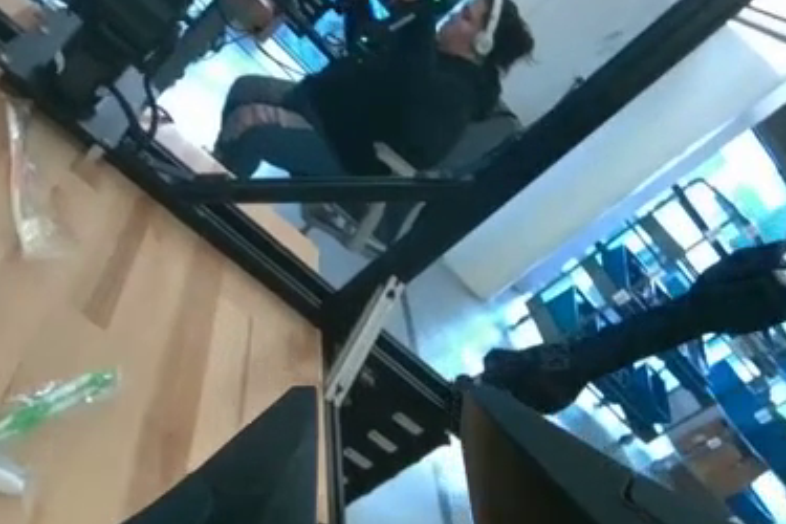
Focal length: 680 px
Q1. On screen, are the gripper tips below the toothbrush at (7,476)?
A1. no

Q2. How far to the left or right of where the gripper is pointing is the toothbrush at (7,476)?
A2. 19.0 centimetres left

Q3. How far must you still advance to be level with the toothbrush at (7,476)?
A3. 21.0 centimetres

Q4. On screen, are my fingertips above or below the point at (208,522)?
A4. above

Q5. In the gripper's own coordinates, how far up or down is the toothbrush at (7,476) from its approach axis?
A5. 16.5 centimetres down

